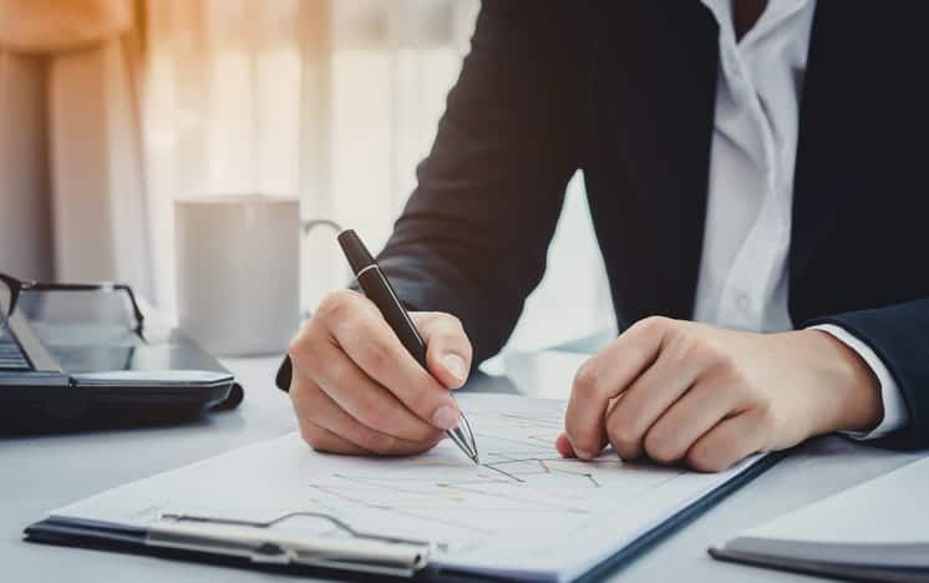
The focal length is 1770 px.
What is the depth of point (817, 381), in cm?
80.1
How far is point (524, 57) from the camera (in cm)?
120.1
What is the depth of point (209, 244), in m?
1.147
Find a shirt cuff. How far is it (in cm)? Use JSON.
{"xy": [883, 379], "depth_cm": 81.6}
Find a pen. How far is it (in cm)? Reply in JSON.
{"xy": [399, 322], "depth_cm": 82.2}
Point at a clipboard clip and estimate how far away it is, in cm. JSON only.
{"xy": [293, 545], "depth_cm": 65.3}
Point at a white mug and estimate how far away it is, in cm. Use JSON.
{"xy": [239, 272], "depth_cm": 114.7}
